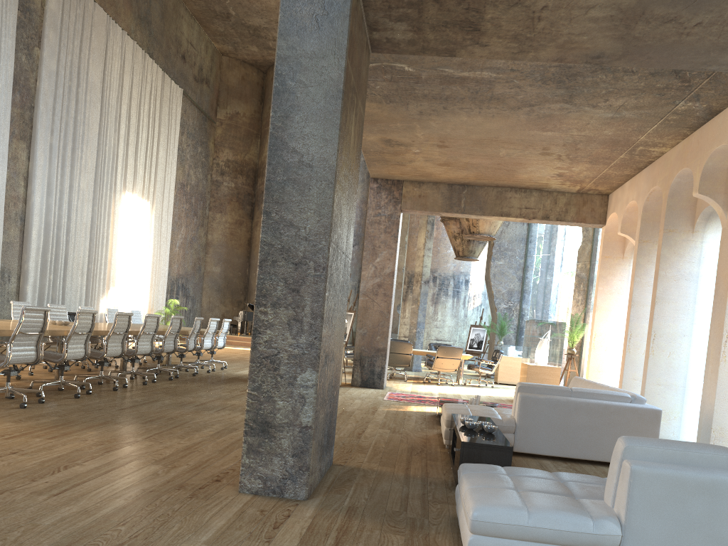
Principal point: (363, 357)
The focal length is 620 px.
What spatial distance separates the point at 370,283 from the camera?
1154 centimetres

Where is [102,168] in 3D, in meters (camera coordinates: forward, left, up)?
(16.85, 7.06, 5.11)

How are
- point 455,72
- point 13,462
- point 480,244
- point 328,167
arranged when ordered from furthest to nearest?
1. point 480,244
2. point 455,72
3. point 13,462
4. point 328,167

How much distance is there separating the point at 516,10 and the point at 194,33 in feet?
71.8

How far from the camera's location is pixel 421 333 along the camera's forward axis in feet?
57.8

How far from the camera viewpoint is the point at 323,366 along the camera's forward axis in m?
4.09

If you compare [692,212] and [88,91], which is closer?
[692,212]

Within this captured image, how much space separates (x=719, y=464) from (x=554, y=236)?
2702cm

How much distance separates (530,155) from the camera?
9152 millimetres

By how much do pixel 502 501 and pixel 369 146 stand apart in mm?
7584

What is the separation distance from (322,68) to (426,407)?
6331 millimetres

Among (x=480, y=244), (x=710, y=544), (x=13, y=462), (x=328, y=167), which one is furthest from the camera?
(x=480, y=244)

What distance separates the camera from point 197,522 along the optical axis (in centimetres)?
335

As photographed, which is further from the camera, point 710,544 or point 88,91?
point 88,91

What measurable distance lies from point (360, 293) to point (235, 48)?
701 inches

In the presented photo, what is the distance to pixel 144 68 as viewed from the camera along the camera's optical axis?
18.7 meters

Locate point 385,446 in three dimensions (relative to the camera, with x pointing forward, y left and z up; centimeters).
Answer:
(602, -21, -85)

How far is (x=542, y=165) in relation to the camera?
960 centimetres

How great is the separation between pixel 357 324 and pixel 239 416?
16.2 feet

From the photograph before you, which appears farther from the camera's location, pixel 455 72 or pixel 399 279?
pixel 399 279

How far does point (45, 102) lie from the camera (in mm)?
14273

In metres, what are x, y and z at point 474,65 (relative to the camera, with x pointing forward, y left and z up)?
(6.29, -1.11, 2.95)

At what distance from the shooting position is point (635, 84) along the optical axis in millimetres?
6407
